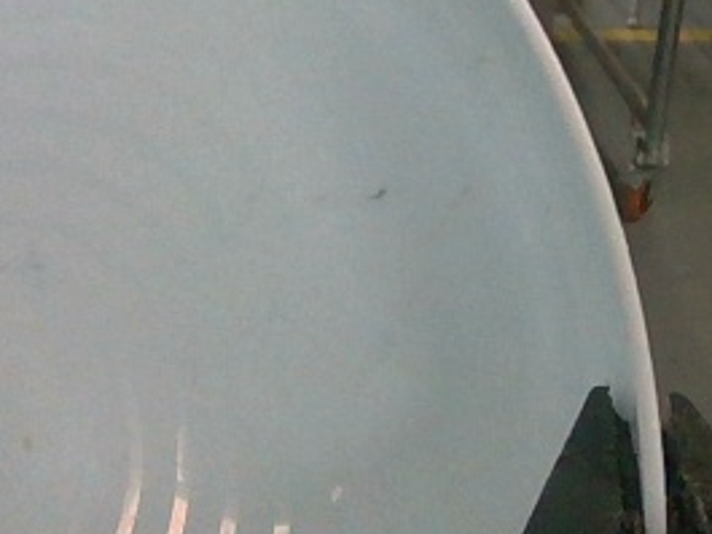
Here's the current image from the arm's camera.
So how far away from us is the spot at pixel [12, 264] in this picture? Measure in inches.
I'd estimate 5.7 in.
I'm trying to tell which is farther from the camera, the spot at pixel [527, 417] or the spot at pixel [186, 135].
The spot at pixel [186, 135] is the farther one.
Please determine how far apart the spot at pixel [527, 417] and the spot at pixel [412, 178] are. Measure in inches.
Close to 1.1 in.
